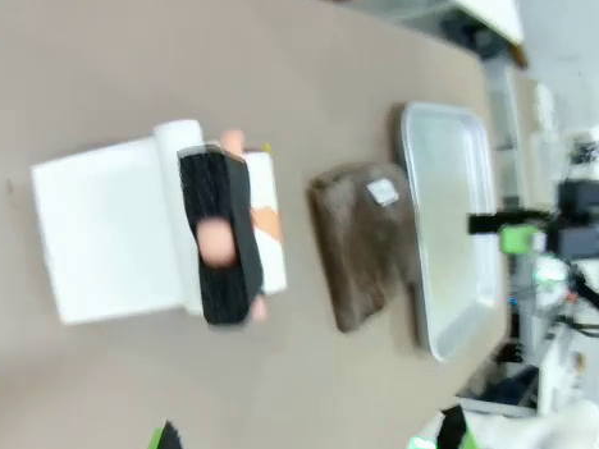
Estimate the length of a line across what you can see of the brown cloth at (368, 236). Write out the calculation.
Physical span ≈ 16.0 cm
Opposite edges: (353, 166), (383, 307)
Apparent span = √((383 − 353)² + (307 − 166)²) = 144 px
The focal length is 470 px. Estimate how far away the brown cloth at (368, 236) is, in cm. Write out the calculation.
Depth = focal length × physical span / apparent span = 470 × 16.0 / 144 = 52.2 cm
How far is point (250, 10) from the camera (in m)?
0.39
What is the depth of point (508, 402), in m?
2.08
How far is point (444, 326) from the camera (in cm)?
67.4
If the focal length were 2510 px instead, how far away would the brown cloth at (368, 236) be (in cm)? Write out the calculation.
Depth = focal length × physical span / apparent span = 2510 × 16.0 / 144 = 278.9 cm
